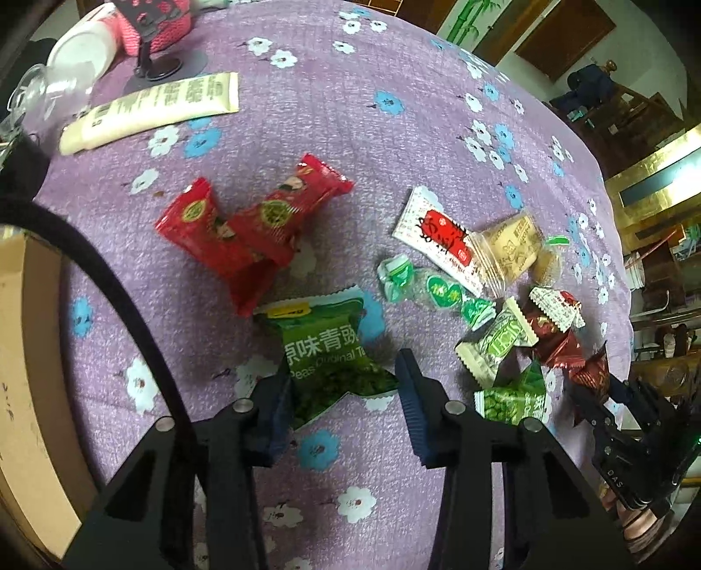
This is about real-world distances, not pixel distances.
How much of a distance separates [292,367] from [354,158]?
0.127 metres

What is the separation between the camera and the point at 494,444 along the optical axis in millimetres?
64

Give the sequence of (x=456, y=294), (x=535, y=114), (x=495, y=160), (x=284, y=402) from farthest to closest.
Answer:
(x=535, y=114)
(x=495, y=160)
(x=456, y=294)
(x=284, y=402)

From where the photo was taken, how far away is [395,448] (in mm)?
128

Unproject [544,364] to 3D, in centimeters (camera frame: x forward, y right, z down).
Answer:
(13.3, 12.5, 4.7)

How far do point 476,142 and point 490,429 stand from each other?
8.80 inches

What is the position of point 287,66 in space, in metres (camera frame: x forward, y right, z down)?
(0.157, -0.048, -0.178)

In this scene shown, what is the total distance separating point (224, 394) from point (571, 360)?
216 millimetres

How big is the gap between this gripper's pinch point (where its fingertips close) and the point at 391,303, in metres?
0.039

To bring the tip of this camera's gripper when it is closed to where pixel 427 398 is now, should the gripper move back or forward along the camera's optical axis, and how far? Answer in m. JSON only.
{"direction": "back", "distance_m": 0.045}

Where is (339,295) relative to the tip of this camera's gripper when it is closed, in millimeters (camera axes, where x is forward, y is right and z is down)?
(3, -4, -32)

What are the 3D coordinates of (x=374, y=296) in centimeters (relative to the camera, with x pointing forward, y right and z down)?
(14.2, 1.5, 0.4)

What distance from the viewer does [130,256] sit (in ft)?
0.361

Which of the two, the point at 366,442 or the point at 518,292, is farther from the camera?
the point at 518,292

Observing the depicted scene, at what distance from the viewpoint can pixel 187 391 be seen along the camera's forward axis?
0.351 ft

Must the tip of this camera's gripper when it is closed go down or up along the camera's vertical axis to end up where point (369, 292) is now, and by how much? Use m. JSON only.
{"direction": "up", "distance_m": 0.033}

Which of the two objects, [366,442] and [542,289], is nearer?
[366,442]

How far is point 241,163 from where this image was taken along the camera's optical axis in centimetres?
13.5

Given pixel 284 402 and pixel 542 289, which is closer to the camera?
pixel 284 402

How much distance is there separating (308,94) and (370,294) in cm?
14.9

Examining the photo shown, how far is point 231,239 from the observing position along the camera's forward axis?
11.0 centimetres

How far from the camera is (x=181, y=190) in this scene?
12.3 centimetres

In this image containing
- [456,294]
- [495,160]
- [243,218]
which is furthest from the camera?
[495,160]

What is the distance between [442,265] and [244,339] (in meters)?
0.116

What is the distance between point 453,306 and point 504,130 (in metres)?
0.214

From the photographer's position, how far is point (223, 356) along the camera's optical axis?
11.6cm

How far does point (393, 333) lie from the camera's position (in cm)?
14.0
